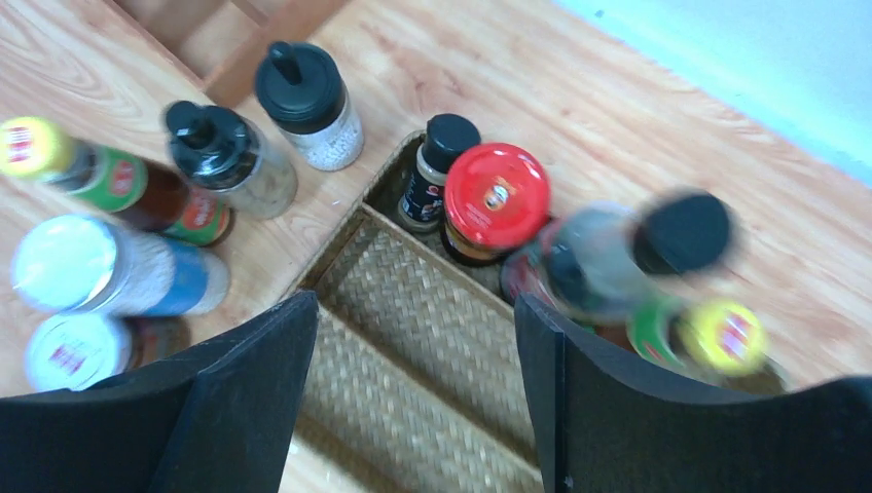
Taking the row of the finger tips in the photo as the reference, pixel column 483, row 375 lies below it.
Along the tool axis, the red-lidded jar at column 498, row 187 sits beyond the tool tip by 12.0 centimetres.
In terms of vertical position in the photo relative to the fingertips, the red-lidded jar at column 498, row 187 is further up.
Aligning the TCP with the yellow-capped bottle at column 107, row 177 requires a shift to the left.
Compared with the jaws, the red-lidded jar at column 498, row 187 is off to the right.
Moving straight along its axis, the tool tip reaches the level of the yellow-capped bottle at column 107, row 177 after 11.5 centimetres.
